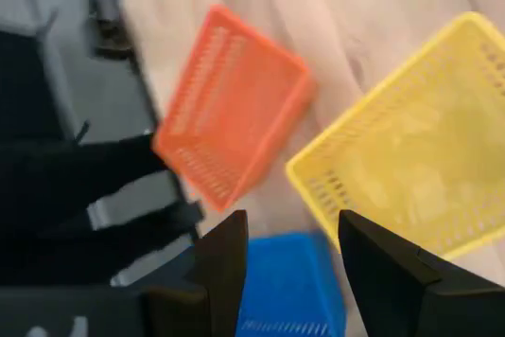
Left or right: which way must the jaws travel to line up with the orange basket seen at (246, 86)? Answer: Left
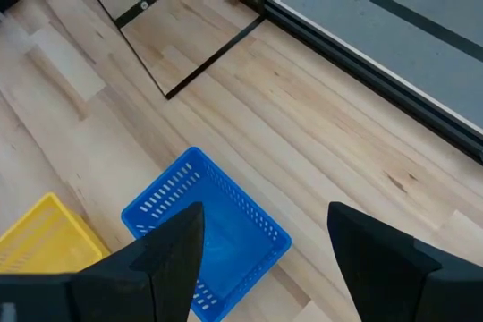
Left or right: which way must the jaws travel to line up with the yellow basket seen at (49, 244)? Answer: Left
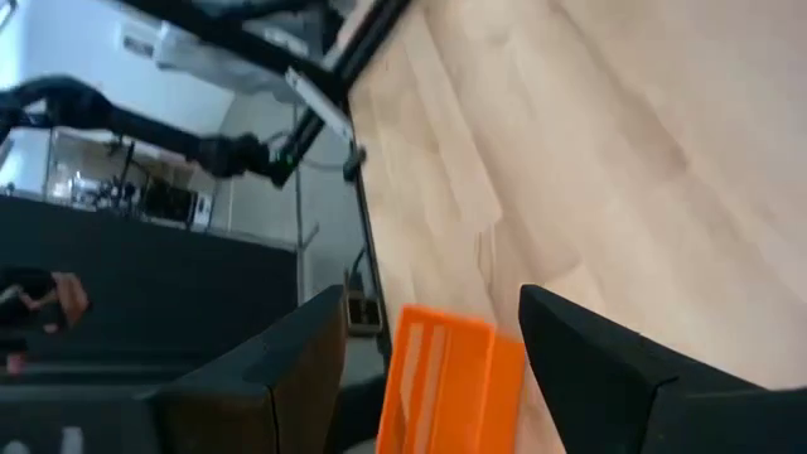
Left or right: which way must the jaws travel to line up with the orange basket seen at (452, 399)? Answer: Right
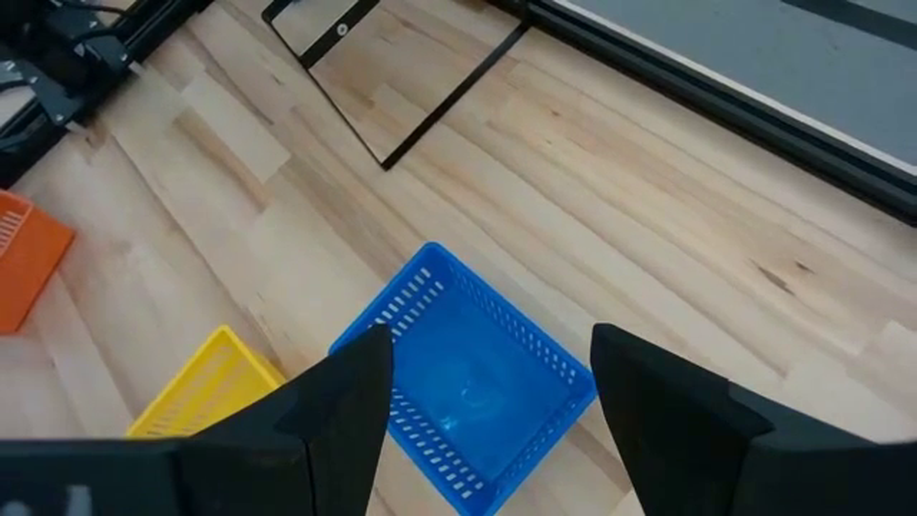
Left or right: which way must the jaws travel to line up with the yellow basket seen at (227, 377)? Answer: Left
